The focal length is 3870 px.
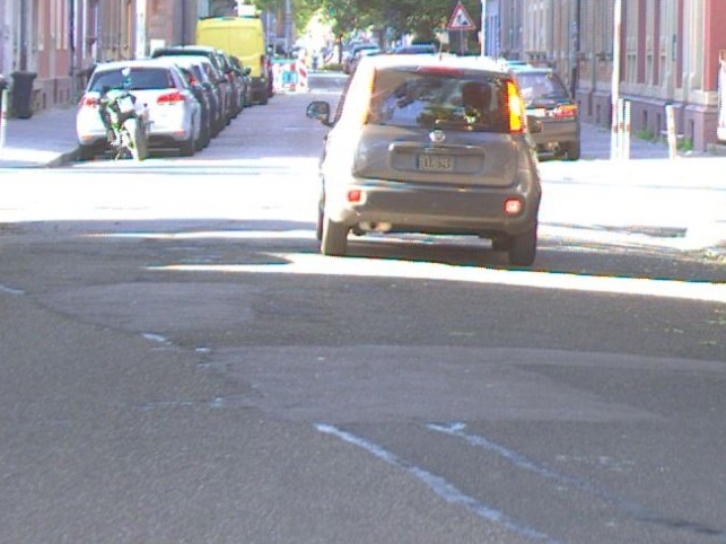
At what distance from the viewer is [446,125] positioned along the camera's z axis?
2817 centimetres

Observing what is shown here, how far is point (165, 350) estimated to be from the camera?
744 inches

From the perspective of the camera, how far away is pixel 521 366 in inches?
716

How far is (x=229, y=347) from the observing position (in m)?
18.9

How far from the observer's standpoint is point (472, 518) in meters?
12.6

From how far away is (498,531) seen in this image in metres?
12.3

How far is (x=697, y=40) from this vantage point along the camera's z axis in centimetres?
6618

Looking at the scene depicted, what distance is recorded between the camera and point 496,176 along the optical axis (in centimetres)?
2816

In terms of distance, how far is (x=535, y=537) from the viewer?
1205 centimetres
